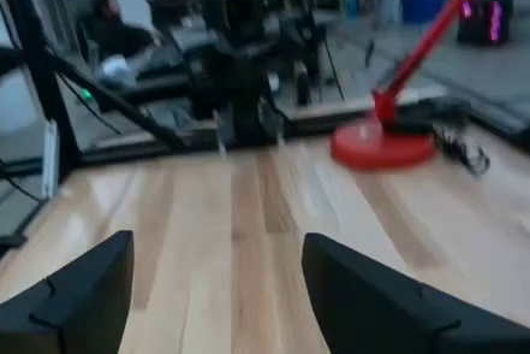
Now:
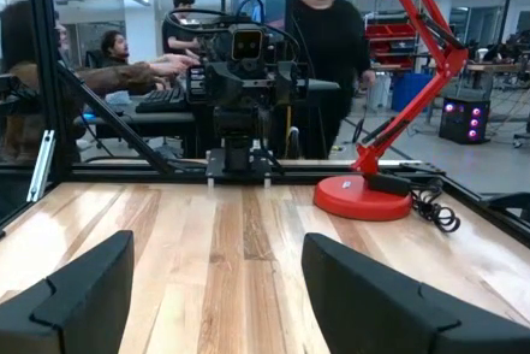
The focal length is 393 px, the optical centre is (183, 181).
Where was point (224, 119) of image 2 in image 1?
[227, 85]
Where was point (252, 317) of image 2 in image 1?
[282, 298]
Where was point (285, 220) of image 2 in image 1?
[304, 183]
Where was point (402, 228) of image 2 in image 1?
[428, 175]
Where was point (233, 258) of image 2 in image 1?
[255, 233]
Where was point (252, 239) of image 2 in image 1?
[272, 208]
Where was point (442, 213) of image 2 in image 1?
[470, 154]
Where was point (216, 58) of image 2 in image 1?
[211, 24]
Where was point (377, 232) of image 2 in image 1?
[403, 184]
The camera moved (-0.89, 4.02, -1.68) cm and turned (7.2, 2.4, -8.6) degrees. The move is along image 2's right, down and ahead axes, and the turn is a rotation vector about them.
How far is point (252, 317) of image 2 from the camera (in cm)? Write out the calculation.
Same point in image 1: (282, 298)
Lens distortion: small
With the camera's turn undone = (282, 298) rotated by (-7.2, -2.4, 8.6) degrees = (246, 366)
Disparity in y = 366 - 317 = 49 px
Pixels from centre = 366 - 181 = 185 px
Depth = (focal length * move down - pixels from centre * move ahead) / disparity = (393 * 4.02 - 185 * (-1.68)) / 49 = (1579.86 - (-310.8)) / 49 = 1890.66 / 49 = 38.6 cm
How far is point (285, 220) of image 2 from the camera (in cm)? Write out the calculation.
Same point in image 1: (304, 183)
Lens distortion: small
With the camera's turn undone = (304, 183) rotated by (-7.2, -2.4, 8.6) degrees = (282, 249)
Disparity in y = 249 - 220 = 29 px
Pixels from centre = 249 - 181 = 68 px
Depth = (focal length * move down - pixels from centre * move ahead) / disparity = (393 * 4.02 - 68 * (-1.68)) / 29 = (1579.86 - (-114.24)) / 29 = 1694.1 / 29 = 58.4 cm
